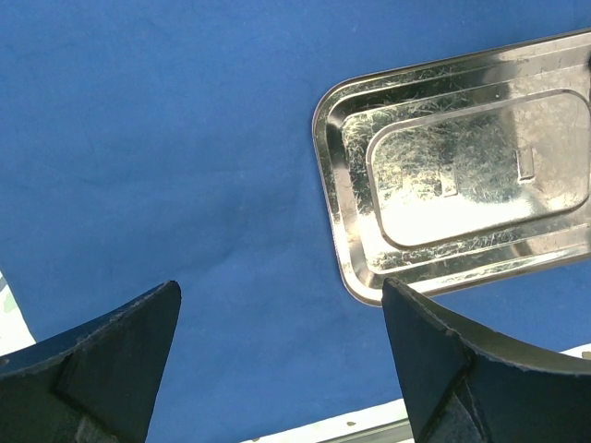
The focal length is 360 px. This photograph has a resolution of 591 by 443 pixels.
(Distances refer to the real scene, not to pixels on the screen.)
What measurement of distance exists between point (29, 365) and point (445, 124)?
0.863 feet

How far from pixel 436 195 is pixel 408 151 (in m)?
0.039

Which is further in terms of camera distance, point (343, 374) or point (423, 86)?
point (343, 374)

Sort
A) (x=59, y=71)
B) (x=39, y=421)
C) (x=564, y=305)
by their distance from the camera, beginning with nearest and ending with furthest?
(x=39, y=421) < (x=59, y=71) < (x=564, y=305)

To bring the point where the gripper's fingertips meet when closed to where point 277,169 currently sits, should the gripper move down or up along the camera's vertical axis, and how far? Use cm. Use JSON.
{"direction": "up", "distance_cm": 6.3}

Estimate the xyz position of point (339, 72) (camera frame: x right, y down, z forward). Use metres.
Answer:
(0.026, -0.103, 0.243)

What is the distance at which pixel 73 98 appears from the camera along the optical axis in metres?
0.235

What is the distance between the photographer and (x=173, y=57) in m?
0.235

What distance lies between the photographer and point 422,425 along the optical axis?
103mm

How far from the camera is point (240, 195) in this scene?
10.04 inches

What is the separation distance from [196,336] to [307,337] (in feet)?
0.279

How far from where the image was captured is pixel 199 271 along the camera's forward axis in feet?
0.867

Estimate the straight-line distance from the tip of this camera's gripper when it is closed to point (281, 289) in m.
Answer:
0.126

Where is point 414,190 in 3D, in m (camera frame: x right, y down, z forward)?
(0.082, -0.025, 0.263)

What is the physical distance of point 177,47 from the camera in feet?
0.768

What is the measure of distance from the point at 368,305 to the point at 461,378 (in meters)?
0.201

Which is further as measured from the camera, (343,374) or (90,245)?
(343,374)

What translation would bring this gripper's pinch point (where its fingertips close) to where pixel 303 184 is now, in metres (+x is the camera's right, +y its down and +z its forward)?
(0.009, -0.053, 0.108)

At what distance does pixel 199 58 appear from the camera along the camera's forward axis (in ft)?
0.774

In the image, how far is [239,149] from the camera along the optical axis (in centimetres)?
24.9

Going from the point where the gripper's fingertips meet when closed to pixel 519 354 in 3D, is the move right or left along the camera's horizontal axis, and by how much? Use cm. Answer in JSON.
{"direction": "right", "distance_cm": 5.1}

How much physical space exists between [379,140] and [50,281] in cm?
25.7

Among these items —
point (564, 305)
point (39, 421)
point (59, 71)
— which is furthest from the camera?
point (564, 305)

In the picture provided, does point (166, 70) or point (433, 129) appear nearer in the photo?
point (166, 70)

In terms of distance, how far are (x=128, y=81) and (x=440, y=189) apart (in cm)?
22.9

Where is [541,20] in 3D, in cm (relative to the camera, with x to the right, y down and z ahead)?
(16.5, -14.0, 24.5)

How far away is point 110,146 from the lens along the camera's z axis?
24.2 centimetres
